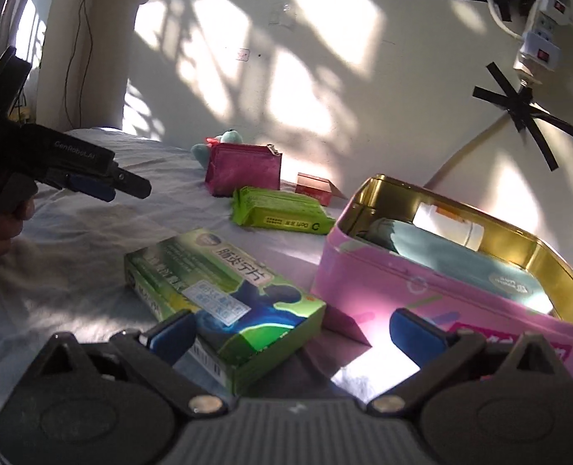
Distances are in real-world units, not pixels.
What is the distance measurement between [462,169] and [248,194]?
1.150 ft

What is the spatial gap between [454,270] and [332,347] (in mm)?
146

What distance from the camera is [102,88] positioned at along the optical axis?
2.216ft

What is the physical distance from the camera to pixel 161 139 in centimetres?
65.5

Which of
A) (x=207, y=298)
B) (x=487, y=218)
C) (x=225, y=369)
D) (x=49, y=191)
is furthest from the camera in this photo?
(x=487, y=218)

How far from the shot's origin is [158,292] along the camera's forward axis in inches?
6.05

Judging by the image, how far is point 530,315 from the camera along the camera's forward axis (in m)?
0.153

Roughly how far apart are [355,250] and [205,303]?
0.096 meters

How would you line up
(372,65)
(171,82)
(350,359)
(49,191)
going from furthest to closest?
(171,82), (372,65), (49,191), (350,359)

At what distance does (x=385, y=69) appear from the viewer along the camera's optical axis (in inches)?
17.36

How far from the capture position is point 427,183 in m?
0.480

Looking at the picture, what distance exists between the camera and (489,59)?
1.194 ft

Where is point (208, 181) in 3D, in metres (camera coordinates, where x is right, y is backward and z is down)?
(-0.114, -0.438, -0.075)

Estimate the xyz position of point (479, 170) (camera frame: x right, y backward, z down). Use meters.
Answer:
(0.319, -0.436, -0.106)

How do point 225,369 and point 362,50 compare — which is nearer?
point 225,369

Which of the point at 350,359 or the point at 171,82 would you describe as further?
the point at 171,82

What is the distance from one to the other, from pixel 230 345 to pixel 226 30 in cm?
59.7

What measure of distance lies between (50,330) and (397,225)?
0.333m

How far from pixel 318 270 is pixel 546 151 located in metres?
0.471

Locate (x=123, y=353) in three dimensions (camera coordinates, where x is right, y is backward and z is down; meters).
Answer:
(-0.045, -0.072, 0.033)

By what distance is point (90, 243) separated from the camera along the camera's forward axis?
0.245 meters

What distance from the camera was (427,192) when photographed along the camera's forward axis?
0.442 m
